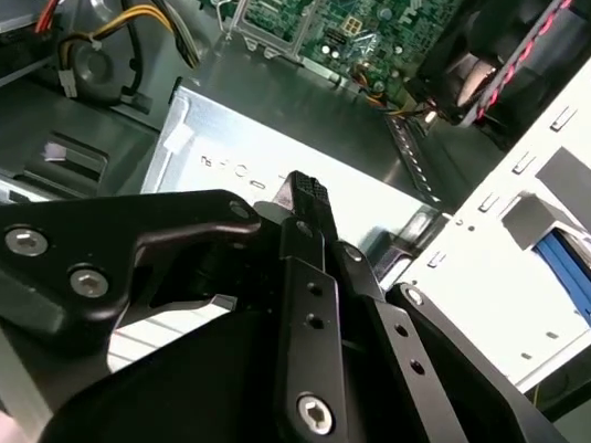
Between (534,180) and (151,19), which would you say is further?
(534,180)

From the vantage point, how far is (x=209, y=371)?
7.1 centimetres

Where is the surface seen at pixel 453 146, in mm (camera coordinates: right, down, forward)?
(96, -46, 270)

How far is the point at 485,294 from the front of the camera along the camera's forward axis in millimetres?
462

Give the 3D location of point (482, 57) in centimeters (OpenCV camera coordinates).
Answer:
(9.2, -8.1, 22.0)

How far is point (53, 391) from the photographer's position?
0.202 feet

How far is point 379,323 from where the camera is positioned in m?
0.094

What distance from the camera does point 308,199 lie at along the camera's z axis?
0.149 m

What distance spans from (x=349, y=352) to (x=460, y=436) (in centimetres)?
2.6

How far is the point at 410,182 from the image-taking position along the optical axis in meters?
0.234

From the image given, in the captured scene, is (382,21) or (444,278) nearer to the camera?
(382,21)

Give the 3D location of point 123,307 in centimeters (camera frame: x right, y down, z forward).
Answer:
(-2.9, 1.4, 7.1)

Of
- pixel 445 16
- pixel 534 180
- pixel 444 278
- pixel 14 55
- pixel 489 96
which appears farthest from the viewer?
pixel 444 278

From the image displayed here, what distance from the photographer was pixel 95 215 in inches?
3.36

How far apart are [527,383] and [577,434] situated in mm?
1722

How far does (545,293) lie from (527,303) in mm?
20

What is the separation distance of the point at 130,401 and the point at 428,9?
311 millimetres

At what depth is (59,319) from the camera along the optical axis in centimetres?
6.4

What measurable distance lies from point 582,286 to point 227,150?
0.916 feet

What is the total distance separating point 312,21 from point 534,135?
176mm

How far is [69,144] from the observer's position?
207 mm

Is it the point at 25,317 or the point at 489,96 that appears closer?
the point at 25,317

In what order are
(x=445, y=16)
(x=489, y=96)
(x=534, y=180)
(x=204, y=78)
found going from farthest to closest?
(x=534, y=180), (x=445, y=16), (x=204, y=78), (x=489, y=96)
